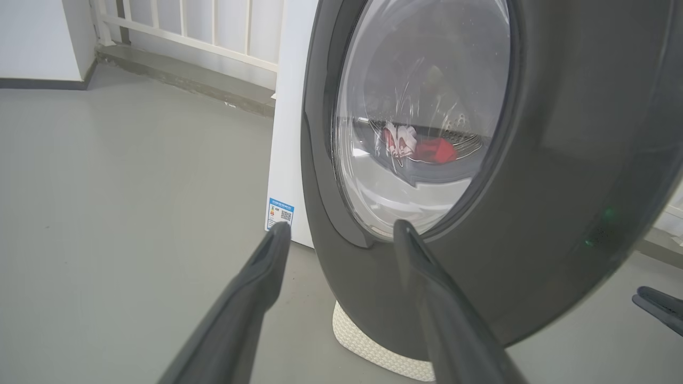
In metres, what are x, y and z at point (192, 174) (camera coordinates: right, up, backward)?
(-0.489, 0.043, -0.848)

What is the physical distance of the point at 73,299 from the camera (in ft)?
1.518

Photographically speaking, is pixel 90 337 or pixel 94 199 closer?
pixel 90 337

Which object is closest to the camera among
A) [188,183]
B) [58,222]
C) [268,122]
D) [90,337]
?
[90,337]

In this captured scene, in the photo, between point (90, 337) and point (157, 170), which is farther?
point (157, 170)

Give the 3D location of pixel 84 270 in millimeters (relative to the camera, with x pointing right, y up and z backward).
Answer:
(-529, -171, -512)

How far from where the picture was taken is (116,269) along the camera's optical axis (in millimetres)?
533

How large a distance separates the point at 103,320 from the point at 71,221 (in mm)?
303

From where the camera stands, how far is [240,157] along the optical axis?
98.4 cm

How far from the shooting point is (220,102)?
1.302 meters

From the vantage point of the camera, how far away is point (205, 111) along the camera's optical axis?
1.221 metres

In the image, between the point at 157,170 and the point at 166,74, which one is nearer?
the point at 157,170

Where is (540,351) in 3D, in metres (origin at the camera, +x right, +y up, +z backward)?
(0.480, -0.395, -0.604)

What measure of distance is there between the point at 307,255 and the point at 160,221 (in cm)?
39.2

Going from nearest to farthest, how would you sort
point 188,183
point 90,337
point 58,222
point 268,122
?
1. point 90,337
2. point 58,222
3. point 188,183
4. point 268,122

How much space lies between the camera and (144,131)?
0.989 m

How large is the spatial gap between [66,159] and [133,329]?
66.8 centimetres

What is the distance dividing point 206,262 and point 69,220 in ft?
1.157

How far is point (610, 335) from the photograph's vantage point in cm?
68.4

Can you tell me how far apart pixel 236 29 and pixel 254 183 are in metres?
0.780

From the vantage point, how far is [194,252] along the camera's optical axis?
0.626 meters

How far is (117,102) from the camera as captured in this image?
113.2cm

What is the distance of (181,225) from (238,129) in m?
0.594
